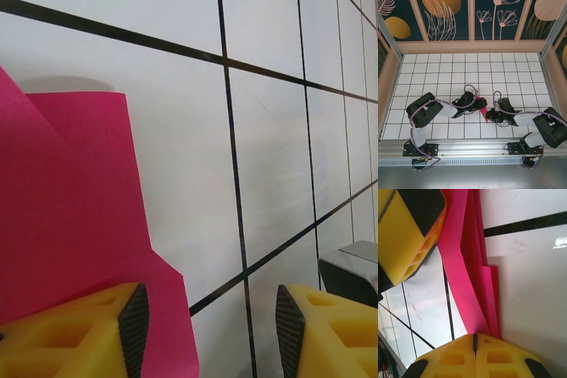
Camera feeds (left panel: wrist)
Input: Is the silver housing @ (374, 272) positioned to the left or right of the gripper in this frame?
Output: Right.
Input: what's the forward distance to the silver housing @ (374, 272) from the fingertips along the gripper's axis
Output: 22 millimeters.
